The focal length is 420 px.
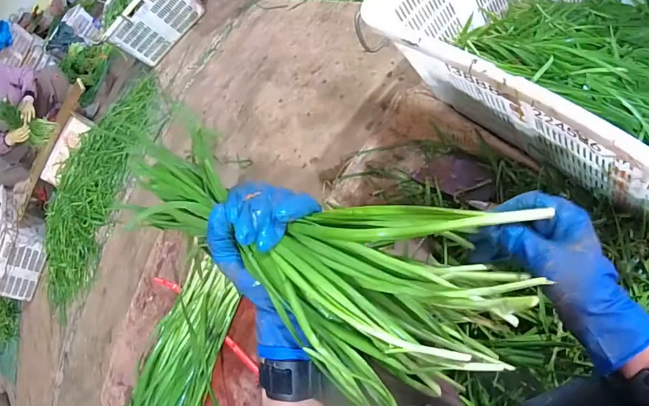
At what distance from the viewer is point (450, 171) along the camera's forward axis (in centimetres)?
85.0

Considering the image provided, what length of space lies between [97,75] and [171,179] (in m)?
2.590

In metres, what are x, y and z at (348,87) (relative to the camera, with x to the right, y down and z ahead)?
(0.057, -0.320, 1.137)

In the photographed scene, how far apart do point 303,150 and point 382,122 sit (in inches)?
9.79

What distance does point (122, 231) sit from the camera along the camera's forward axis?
154.9 cm

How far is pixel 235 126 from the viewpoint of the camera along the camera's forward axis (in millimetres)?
1320

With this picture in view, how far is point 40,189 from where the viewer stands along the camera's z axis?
7.218 feet

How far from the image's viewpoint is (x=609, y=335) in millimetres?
227

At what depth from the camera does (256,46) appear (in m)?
1.447

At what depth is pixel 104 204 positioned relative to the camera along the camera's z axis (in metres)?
1.629

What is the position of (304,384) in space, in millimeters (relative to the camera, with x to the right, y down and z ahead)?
(-21, 149, 327)

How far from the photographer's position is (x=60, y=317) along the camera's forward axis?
1646 mm

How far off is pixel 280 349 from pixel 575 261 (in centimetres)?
23.7

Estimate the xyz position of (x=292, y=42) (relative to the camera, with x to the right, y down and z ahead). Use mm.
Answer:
(-122, -530, 1332)

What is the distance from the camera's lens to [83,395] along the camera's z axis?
139.2 centimetres
